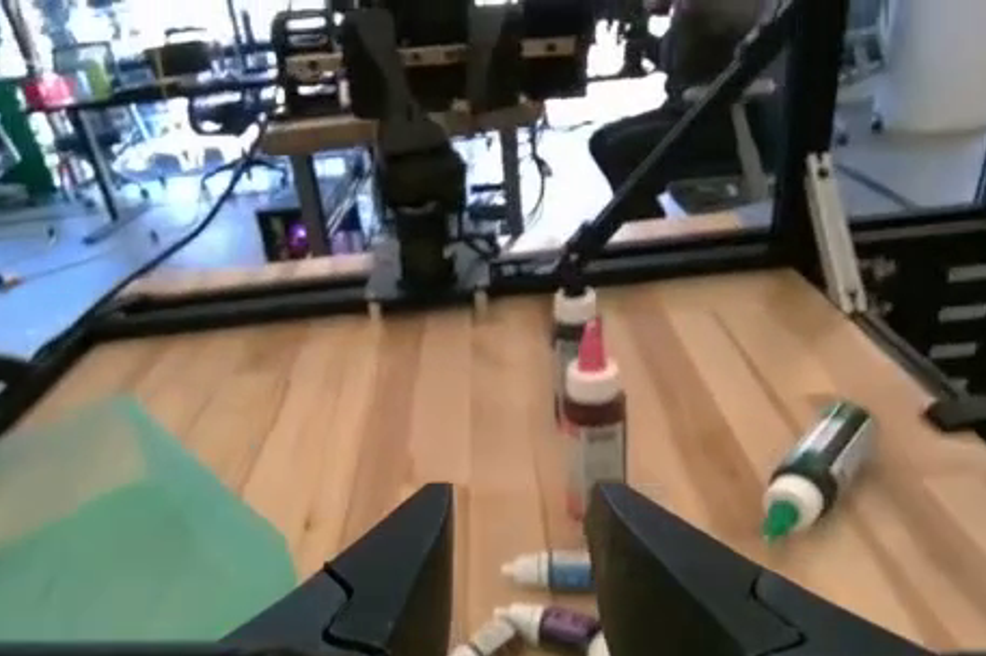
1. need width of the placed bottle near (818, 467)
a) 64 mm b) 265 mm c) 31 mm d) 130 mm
c)
